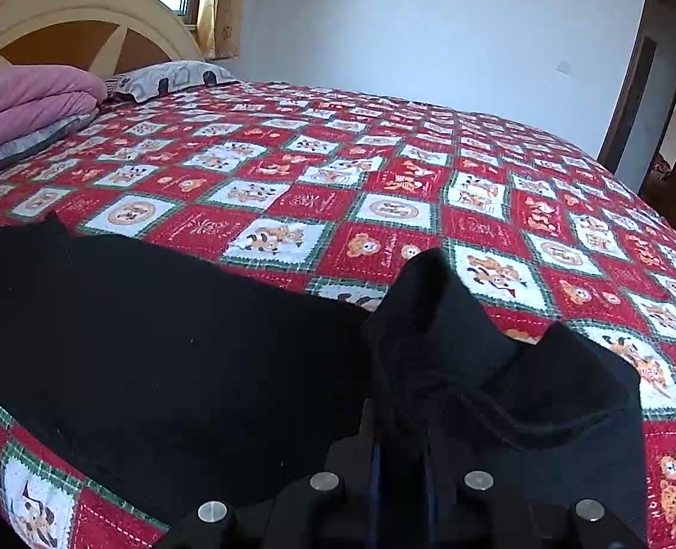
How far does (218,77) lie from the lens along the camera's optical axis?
4.269ft

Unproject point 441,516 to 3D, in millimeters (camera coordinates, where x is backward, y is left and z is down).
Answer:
(-61, -20, 49)

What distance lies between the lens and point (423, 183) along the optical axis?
1.531 feet

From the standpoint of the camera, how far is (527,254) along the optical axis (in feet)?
1.069

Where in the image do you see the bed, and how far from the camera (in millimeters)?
(331,172), 489 millimeters

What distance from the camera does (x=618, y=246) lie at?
40.8 centimetres

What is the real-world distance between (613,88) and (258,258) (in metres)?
2.594

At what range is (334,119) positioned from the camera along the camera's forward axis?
78.9 cm

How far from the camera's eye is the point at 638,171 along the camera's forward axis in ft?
9.746

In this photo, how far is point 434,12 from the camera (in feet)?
5.837

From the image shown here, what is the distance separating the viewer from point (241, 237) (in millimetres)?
318

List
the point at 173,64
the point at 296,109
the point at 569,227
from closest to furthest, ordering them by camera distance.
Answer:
1. the point at 569,227
2. the point at 296,109
3. the point at 173,64

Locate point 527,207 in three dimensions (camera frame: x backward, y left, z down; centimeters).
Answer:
(-46.3, -26.3, -10.1)

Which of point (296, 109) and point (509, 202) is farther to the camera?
point (296, 109)

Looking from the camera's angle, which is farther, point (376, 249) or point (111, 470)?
point (376, 249)

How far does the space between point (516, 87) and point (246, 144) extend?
2.072m

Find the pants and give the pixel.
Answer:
(450, 356)

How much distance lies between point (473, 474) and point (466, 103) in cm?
241.2

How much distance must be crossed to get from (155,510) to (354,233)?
0.266 metres
